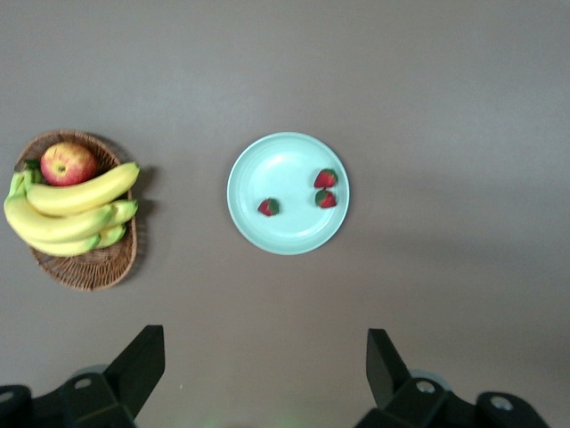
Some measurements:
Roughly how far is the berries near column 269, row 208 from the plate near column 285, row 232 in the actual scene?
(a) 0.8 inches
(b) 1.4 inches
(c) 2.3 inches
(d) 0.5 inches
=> c
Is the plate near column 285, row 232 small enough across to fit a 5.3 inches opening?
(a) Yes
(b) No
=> b
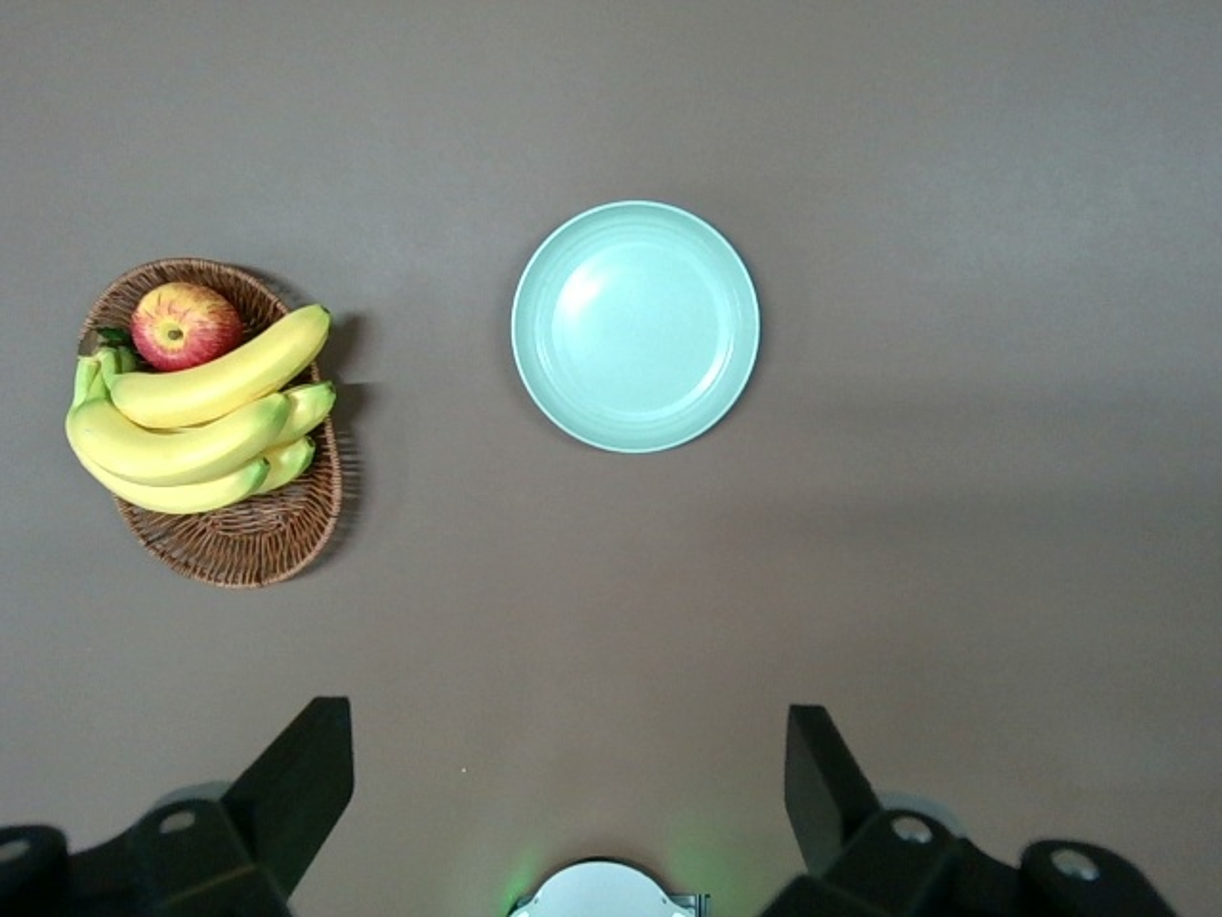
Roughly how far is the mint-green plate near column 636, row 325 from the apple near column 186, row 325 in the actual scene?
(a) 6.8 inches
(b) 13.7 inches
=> b
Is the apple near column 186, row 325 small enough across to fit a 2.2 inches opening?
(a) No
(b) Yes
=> a
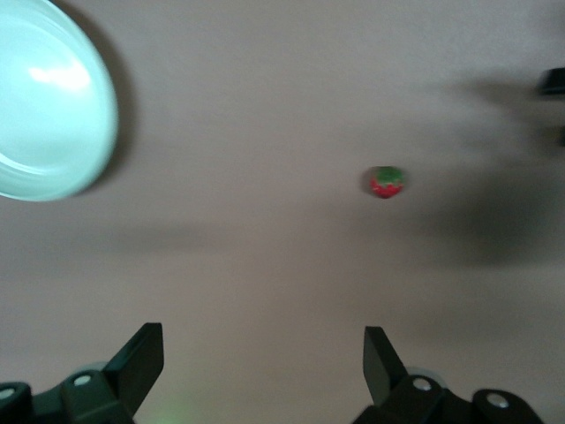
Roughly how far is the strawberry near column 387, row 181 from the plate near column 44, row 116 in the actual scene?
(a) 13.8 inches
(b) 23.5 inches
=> a
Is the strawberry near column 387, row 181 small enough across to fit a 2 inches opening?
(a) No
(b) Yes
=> b
